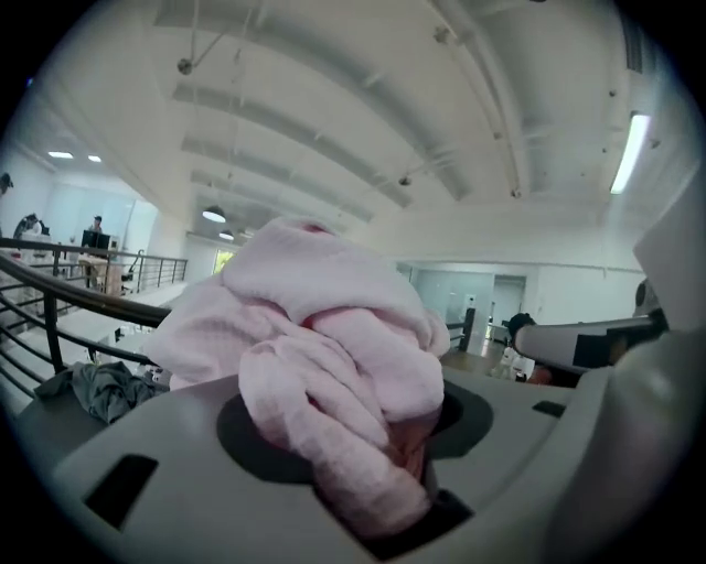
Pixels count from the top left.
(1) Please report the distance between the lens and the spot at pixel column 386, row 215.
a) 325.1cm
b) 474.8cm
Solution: b)
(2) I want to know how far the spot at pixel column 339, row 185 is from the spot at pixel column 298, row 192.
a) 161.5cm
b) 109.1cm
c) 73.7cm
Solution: b)
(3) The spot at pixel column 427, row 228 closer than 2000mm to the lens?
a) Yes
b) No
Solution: b)
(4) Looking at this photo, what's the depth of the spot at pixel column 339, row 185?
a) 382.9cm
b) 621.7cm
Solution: a)
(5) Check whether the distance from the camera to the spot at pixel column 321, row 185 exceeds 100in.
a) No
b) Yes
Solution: b)
